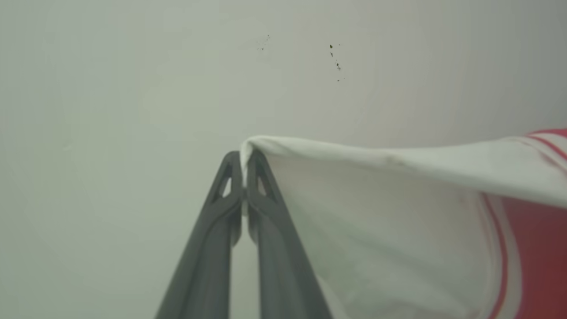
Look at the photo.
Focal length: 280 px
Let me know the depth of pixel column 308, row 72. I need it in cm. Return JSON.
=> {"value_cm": 39.5}
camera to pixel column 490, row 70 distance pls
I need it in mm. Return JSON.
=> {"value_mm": 389}
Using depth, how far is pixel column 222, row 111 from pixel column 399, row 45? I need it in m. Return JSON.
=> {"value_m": 0.265}
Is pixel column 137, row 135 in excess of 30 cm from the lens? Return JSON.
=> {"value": true}
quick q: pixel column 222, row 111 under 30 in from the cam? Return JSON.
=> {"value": true}
